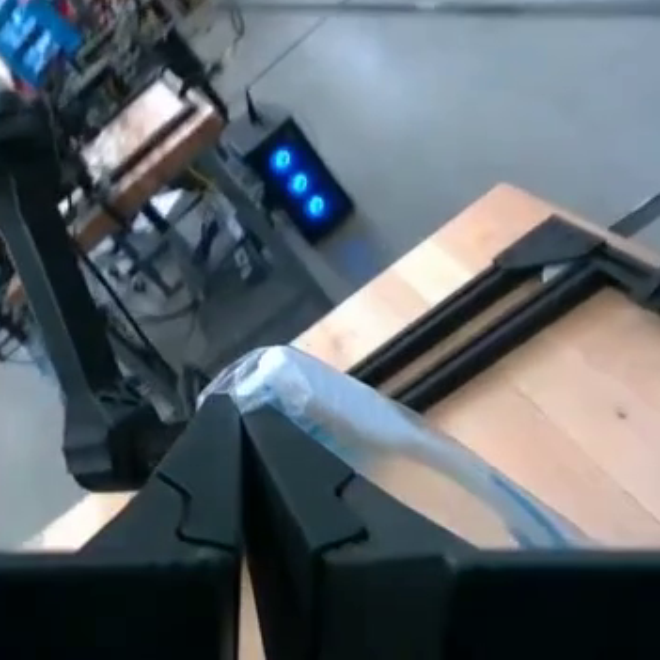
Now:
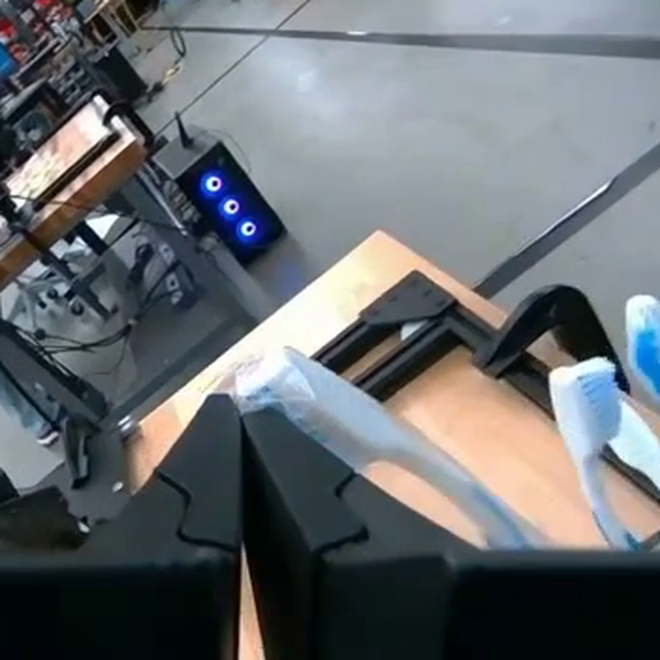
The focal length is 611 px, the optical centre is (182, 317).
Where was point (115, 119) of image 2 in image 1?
[190, 92]
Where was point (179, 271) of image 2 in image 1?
[248, 246]
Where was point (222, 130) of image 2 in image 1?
[284, 108]
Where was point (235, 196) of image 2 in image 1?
[305, 172]
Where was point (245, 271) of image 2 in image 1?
[312, 249]
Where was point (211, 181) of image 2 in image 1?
[280, 157]
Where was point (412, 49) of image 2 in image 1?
[488, 20]
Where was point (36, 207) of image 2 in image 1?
[113, 180]
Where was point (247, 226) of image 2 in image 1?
[315, 203]
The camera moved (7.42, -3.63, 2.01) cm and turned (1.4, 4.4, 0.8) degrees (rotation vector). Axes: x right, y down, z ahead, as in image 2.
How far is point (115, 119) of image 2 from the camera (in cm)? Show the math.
Match in image 1: (190, 92)
Lens distortion: small
Corrected for the turn = (190, 92) rotated by (-1.4, -4.4, -0.8) degrees = (140, 109)
Disparity in x = 140 - 115 = 25 px
Pixels from centre = 140 - 182 = -42 px
Depth = (focal length * move right - pixels from centre * move ahead) / disparity = (611 * 7.42 - (-42) * 2.01) / 25 = (4533.62 - (-84.42)) / 25 = 4618.04 / 25 = 184.7 cm
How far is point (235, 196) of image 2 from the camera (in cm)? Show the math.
Match in image 1: (305, 172)
Lens distortion: small
Corrected for the turn = (305, 172) rotated by (-1.4, -4.4, -0.8) degrees = (254, 188)
Disparity in x = 254 - 235 = 19 px
Pixels from centre = 254 - 182 = 72 px
Depth = (focal length * move right - pixels from centre * move ahead) / disparity = (611 * 7.42 - 72 * 2.01) / 19 = (4533.62 - 144.72) / 19 = 4388.9 / 19 = 231.0 cm
